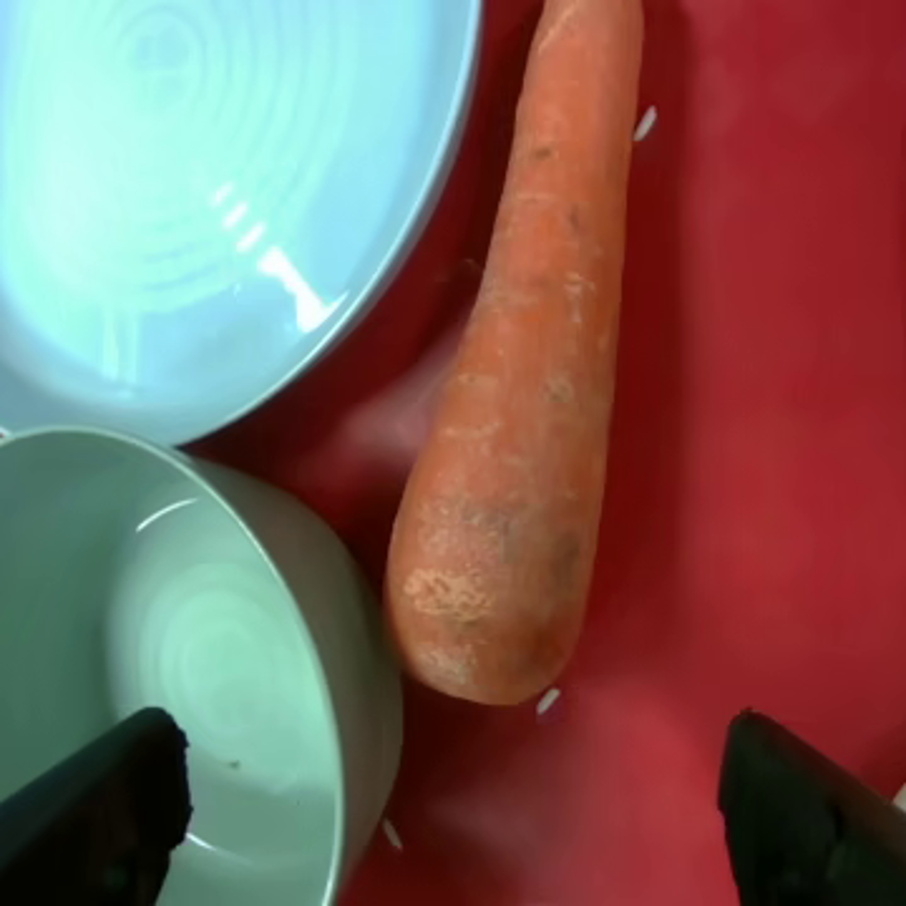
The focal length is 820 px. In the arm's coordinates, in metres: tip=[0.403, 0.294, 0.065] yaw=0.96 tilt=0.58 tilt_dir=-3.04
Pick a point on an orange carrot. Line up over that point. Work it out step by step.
Orange carrot: pixel (494, 539)
Spot straight below the gripper: (552, 662)
Offset right in the picture ≈ -0.008 m
Offset up in the picture ≈ 0.020 m
Picture right, in the arm's axes = (cos(yaw), sin(yaw)) = (cos(0.96), sin(0.96)) = (0.574, 0.819)
Picture up, in the arm's axes = (-sin(yaw), cos(yaw)) = (-0.819, 0.574)
Move = offset right · picture right + offset up · picture up = -0.008 · (0.574, 0.819) + 0.020 · (-0.819, 0.574) = (-0.021, 0.005) m
New position = tip + move = (0.403, 0.294) + (-0.021, 0.005) = (0.382, 0.299) m
Distance to move = √((-0.021)² + 0.005²) = 0.022 m
Lined up already (within 0.02 m)? 0.022 ≥ 0.02, so no
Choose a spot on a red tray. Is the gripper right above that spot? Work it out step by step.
Red tray: pixel (768, 595)
Spot straight below the gripper: (552, 662)
Offset right in the picture ≈ 0.033 m
Offset up in the picture ≈ 0.009 m
Picture right, in the arm's axes = (cos(yaw), sin(yaw)) = (cos(0.96), sin(0.96)) = (0.574, 0.819)
Picture up, in the arm's axes = (-sin(yaw), cos(yaw)) = (-0.819, 0.574)
Move = offset right · picture right + offset up · picture up = 0.033 · (0.574, 0.819) + 0.009 · (-0.819, 0.574) = (0.012, 0.032) m
New position = tip + move = (0.403, 0.294) + (0.012, 0.032) = (0.415, 0.326) m
Distance to move = √(0.012² + 0.032²) = 0.034 m
Lined up (within 0.02 m)? 0.034 ≥ 0.02, so no
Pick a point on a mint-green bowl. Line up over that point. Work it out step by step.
Mint-green bowl: pixel (119, 580)
Spot straight below the gripper: (552, 662)
Offset right in the picture ≈ -0.115 m
Offset up in the picture ≈ 0.002 m
Picture right, in the arm's axes = (cos(yaw), sin(yaw)) = (cos(0.96), sin(0.96)) = (0.574, 0.819)
Picture up, in the arm's axes = (-sin(yaw), cos(yaw)) = (-0.819, 0.574)
Move = offset right · picture right + offset up · picture up = -0.115 · (0.574, 0.819) + 0.002 · (-0.819, 0.574) = (-0.068, -0.093) m
New position = tip + move = (0.403, 0.294) + (-0.068, -0.093) = (0.335, 0.201) m
Distance to move = √((-0.068)² + (-0.093)²) = 0.115 m
Lined up already (within 0.02 m)? 0.115 ≥ 0.02, so no
